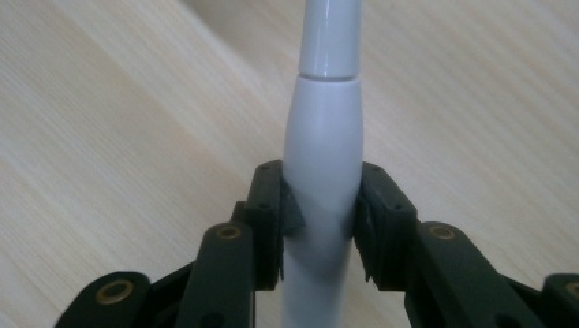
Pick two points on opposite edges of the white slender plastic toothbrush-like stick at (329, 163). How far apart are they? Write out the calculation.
True span ~ 2.2 cm
Edge pixels: (283, 163), (361, 163)
Span in the image = 361 - 283 = 78 px
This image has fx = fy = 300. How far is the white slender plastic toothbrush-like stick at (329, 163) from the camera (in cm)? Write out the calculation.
Distance = focal length * true span / span in the image = 300 * 2.2 / 78 = 8.5 cm
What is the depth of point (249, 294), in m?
0.05
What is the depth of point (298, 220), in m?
0.09
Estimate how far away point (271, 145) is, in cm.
16.8
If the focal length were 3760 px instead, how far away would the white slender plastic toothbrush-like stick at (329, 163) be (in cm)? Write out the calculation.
Distance = focal length * true span / span in the image = 3760 * 2.2 / 78 = 106.1 cm
